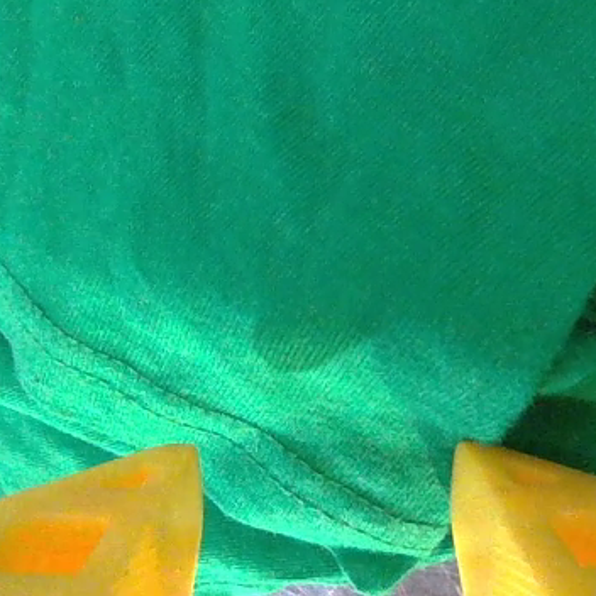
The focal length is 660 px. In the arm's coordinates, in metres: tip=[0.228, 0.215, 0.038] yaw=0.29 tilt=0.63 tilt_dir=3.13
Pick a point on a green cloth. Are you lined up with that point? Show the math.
Green cloth: at (319, 153)
Going straight down, the gripper lands at: (337, 463)
Gap right in the image ≈ -0.002 m
Gap up in the image ≈ 0.045 m
Image right, in the arm's axes = (cos(yaw), sin(yaw)) = (cos(0.29), sin(0.29)) = (0.958, 0.286)
Image up, in the arm's axes = (-sin(yaw), cos(yaw)) = (-0.286, 0.958)
Move = gap right * image right + gap up * image up = -0.002 * (0.958, 0.286) + 0.045 * (-0.286, 0.958) = (-0.015, 0.043) m
New position = tip + move = (0.228, 0.215) + (-0.015, 0.043) = (0.213, 0.258) m
Distance to move = sqrt((-0.015)^2 + 0.043^2) = 0.046 m
Lined up (within 0.02 m)? 0.046 >= 0.02, so no
